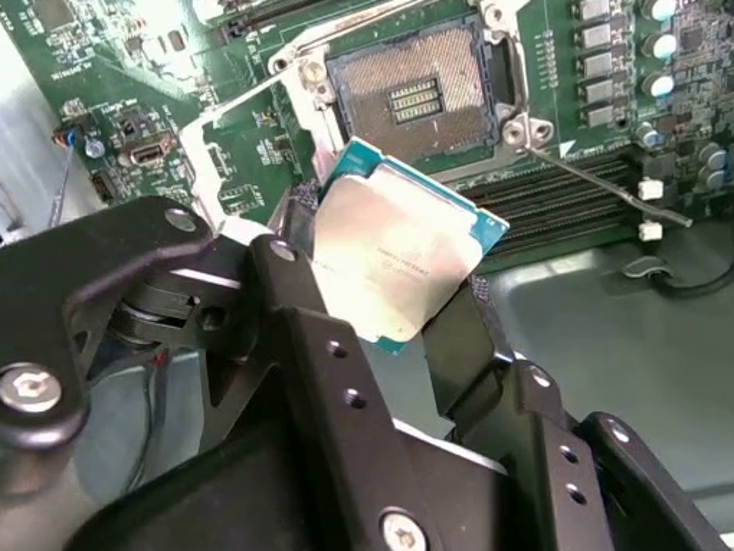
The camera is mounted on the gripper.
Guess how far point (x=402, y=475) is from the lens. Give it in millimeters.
71 millimeters
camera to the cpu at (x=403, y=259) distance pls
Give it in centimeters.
15.0 centimeters
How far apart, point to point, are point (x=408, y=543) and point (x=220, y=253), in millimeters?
70 millimeters
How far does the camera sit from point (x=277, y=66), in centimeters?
22.3 centimeters
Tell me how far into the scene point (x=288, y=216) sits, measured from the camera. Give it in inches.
5.3 inches
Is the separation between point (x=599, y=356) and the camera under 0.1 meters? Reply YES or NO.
NO
